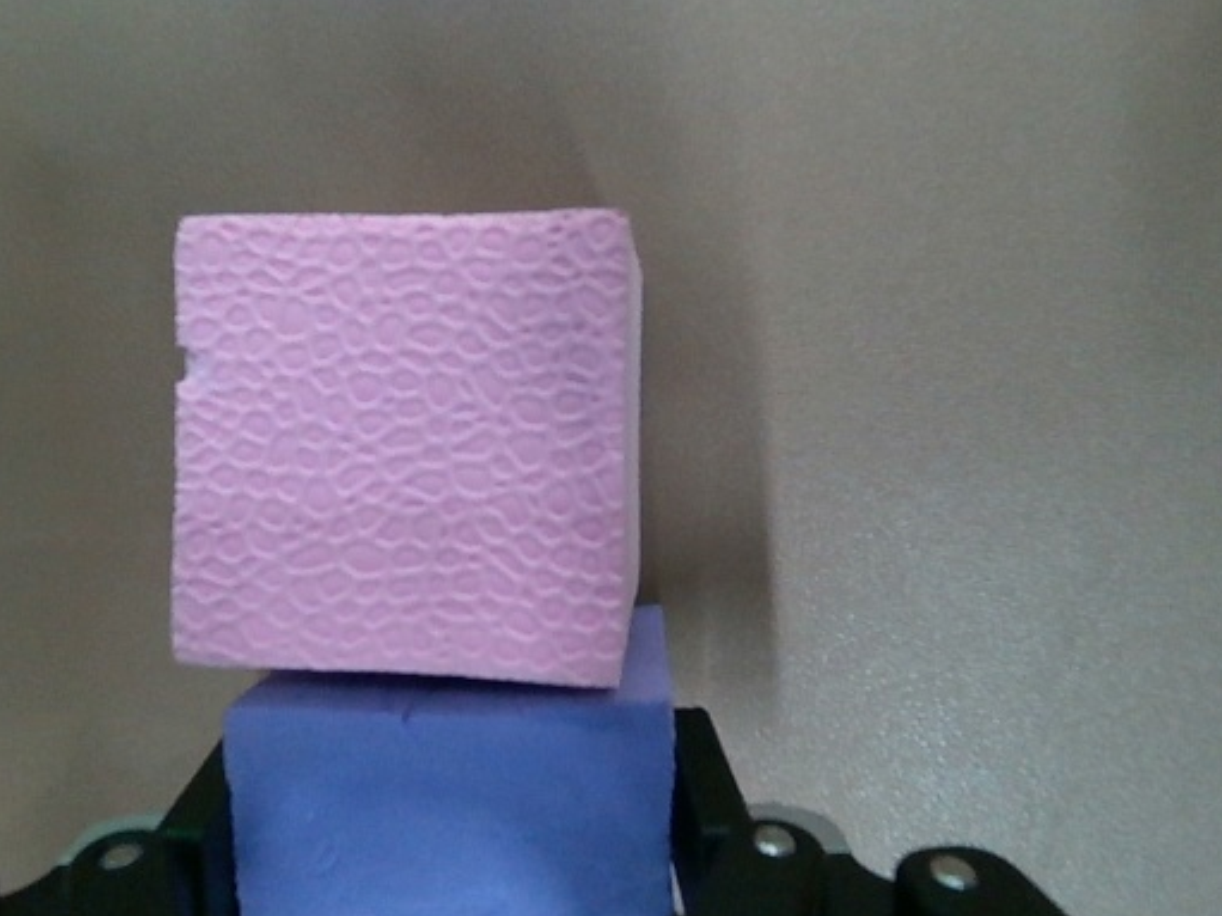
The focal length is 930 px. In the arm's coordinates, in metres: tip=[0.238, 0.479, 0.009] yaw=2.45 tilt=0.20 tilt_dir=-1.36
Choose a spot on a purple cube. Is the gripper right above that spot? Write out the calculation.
Purple cube: at (450, 821)
Going straight down, the gripper lands at: (473, 742)
Error right in the image ≈ 0.007 m (as if seen from straight overhead; perspective puts the point's pixel left of the landing spot)
Error up in the image ≈ 0.006 m (as if seen from straight overhead; perspective puts the point's pixel below the landing spot)
Image right, in the arm's axes = (cos(yaw), sin(yaw)) = (cos(2.45), sin(2.45)) = (-0.770, 0.638)
Image up, in the arm's axes = (-sin(yaw), cos(yaw)) = (-0.638, -0.770)
Move = error right × image right + error up × image up = 0.007 × (-0.770, 0.638) + 0.006 × (-0.638, -0.770) = (-0.009, 0.000) m
New position = tip + move = (0.238, 0.479) + (-0.009, 0.000) = (0.229, 0.479) m
Distance to move = √((-0.009)² + 0.000²) = 0.009 m
Lined up (within 0.02 m)? 0.009 < 0.02, so yes
